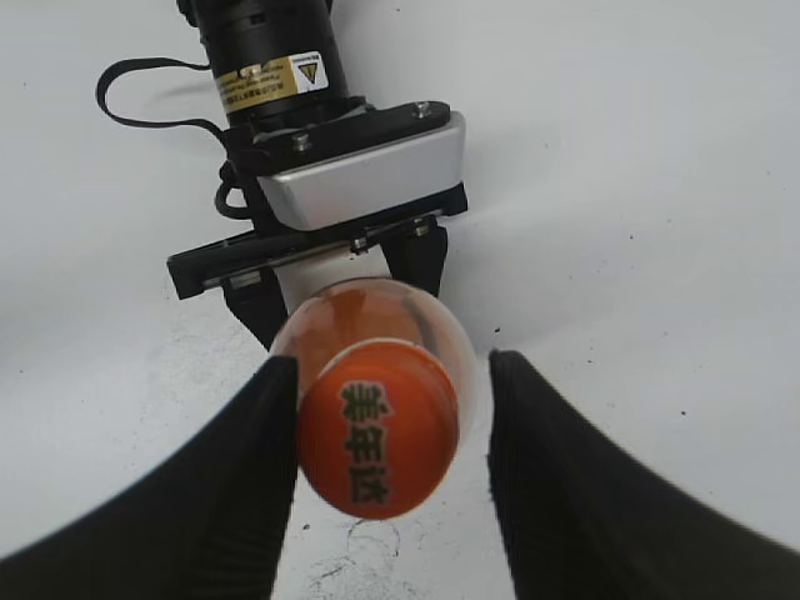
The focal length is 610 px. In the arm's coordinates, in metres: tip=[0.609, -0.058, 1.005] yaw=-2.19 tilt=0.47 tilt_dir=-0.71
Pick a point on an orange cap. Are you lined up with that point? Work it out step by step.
Orange cap: at (374, 428)
Going straight down, the gripper lands at: (396, 405)
Gap right in the picture ≈ -0.005 m
Gap up in the picture ≈ -0.001 m
Picture right, in the arm's axes = (cos(yaw), sin(yaw)) = (cos(-2.19), sin(-2.19)) = (-0.580, -0.814)
Picture up, in the arm's axes = (-sin(yaw), cos(yaw)) = (0.814, -0.580)
Move = gap right × picture right + gap up × picture up = -0.005 × (-0.580, -0.814) + (-0.001) × (0.814, -0.580) = (0.002, 0.005) m
Goal = tip + move = (0.609, -0.058) + (0.002, 0.005) = (0.611, -0.053) m
Distance to move = √(0.002² + 0.005²) = 0.005 m
Lined up (within 0.02 m)? 0.005 < 0.02, so yes
